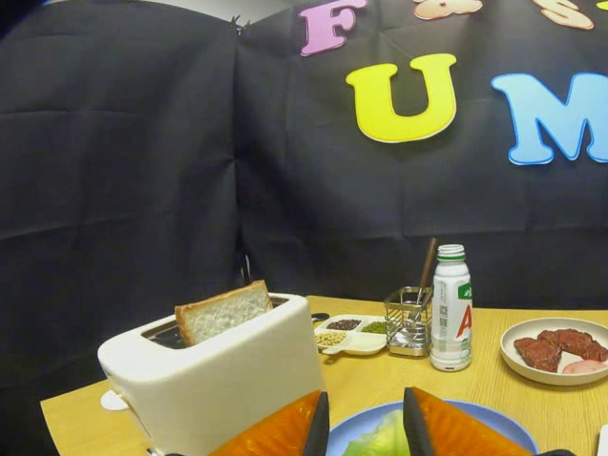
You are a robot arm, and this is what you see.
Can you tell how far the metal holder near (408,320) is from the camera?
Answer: ~45.2 centimetres
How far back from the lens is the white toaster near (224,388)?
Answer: ~21.5 centimetres
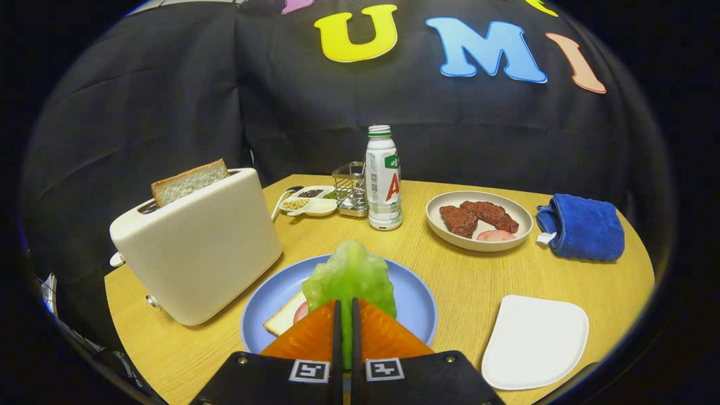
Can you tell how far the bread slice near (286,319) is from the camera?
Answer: ~19.5 centimetres
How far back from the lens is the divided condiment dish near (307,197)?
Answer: ~56.8 centimetres
